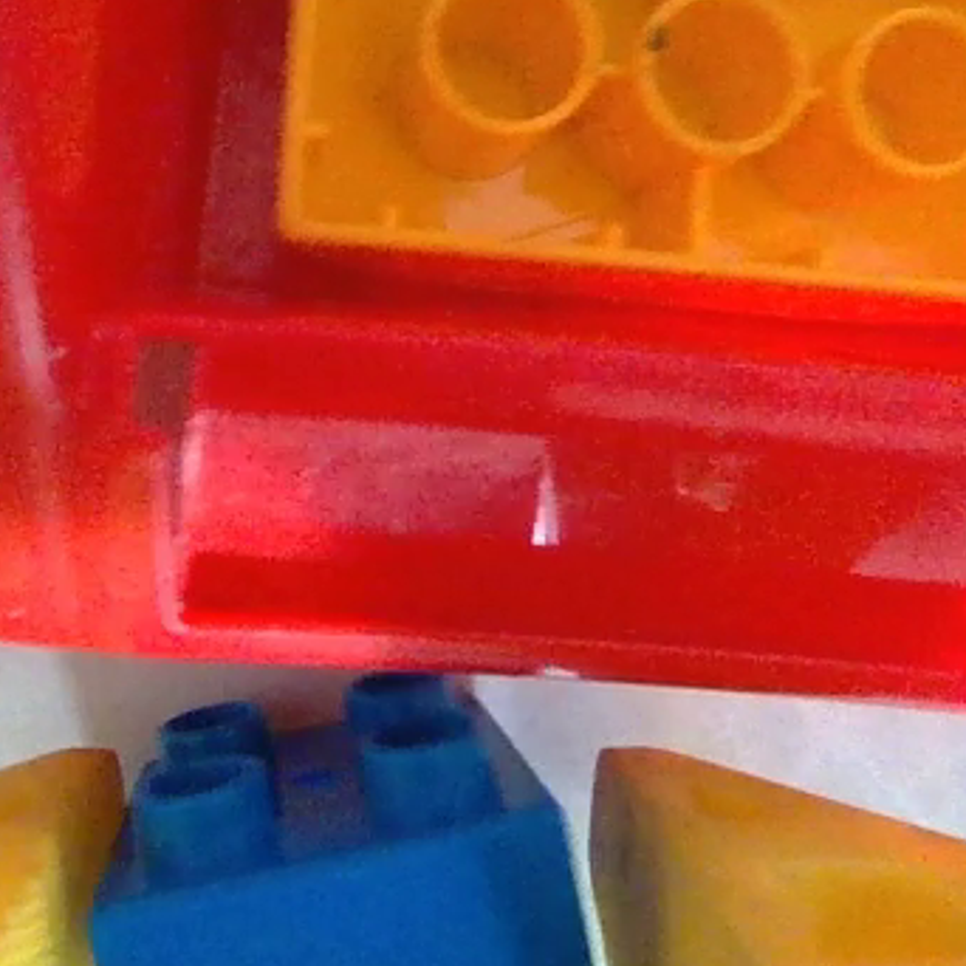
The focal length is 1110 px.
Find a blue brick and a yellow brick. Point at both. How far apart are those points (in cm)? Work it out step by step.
Blue brick: at (337, 896), depth ~ 7.1 cm
Yellow brick: at (718, 63), depth ~ 8.2 cm
Offset in the image plane ~ 6.3 cm
Depth offset = 8.2 - 7.1 = 1.1 cm
Straight-line distance = sqrt(offset in the image plane**2 + depth offset**2) = sqrt(6.3**2 + 1.1**2) = 6.4 cm
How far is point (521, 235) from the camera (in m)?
0.088
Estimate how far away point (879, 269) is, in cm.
8.2
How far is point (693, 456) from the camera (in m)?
0.061
